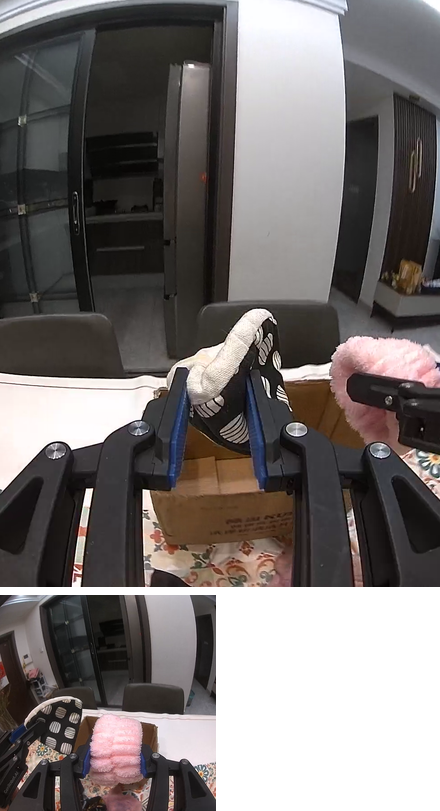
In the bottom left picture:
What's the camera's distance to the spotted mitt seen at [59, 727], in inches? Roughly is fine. It's about 6 inches away.
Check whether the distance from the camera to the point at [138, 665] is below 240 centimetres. yes
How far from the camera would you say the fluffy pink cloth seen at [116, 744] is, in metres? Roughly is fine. The camera is 0.09 metres from the fluffy pink cloth seen at [116, 744].
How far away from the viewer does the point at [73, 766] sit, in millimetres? About 64 millimetres from the camera.
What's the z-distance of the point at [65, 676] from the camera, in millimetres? About 1719 millimetres.
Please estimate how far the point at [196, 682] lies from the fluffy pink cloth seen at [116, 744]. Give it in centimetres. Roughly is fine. The distance is about 339 centimetres.
